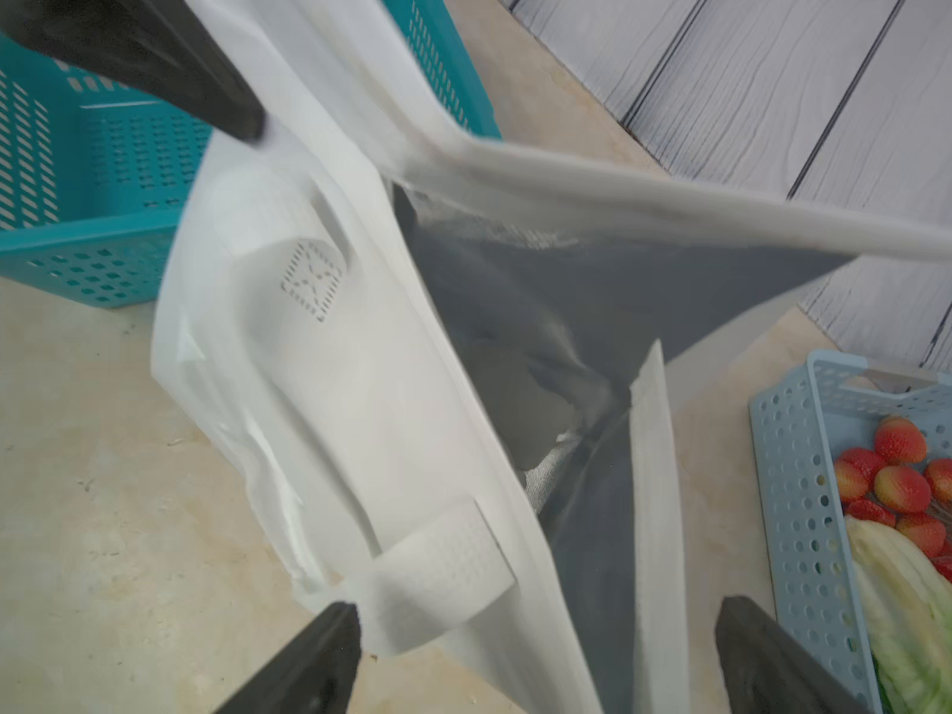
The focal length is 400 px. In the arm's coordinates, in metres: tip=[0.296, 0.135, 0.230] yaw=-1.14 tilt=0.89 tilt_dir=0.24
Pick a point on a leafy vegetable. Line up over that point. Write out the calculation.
Leafy vegetable: at (948, 660)
Where the gripper would land: (464, 575)
Error right in the picture ≈ 0.327 m
Error up in the picture ≈ -0.046 m
Picture right, in the arm's axes = (cos(yaw), sin(yaw)) = (cos(-1.14), sin(-1.14)) = (0.418, -0.909)
Picture up, in the arm's axes = (-sin(yaw), cos(yaw)) = (0.909, 0.418)
Move = error right × picture right + error up × picture up = 0.327 × (0.418, -0.909) + (-0.046) × (0.909, 0.418) = (0.095, -0.316) m
Target = tip + move = (0.296, 0.135) + (0.095, -0.316) = (0.391, -0.181) m
Distance to move = √(0.095² + (-0.316)²) = 0.330 m
Lined up before the move (within 0.02 m)? 0.330 ≥ 0.02, so no
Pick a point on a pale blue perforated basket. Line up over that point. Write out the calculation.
Pale blue perforated basket: at (813, 417)
Where the gripper would land: (464, 575)
Error right in the picture ≈ 0.258 m
Error up in the picture ≈ 0.108 m
Picture right, in the arm's axes = (cos(yaw), sin(yaw)) = (cos(-1.14), sin(-1.14)) = (0.418, -0.909)
Picture up, in the arm's axes = (-sin(yaw), cos(yaw)) = (0.909, 0.418)
Move = error right × picture right + error up × picture up = 0.258 × (0.418, -0.909) + 0.108 × (0.909, 0.418) = (0.206, -0.189) m
Target = tip + move = (0.296, 0.135) + (0.206, -0.189) = (0.502, -0.054) m
Distance to move = √(0.206² + (-0.189)²) = 0.280 m
Lined up before the move (within 0.02 m)? 0.280 ≥ 0.02, so no
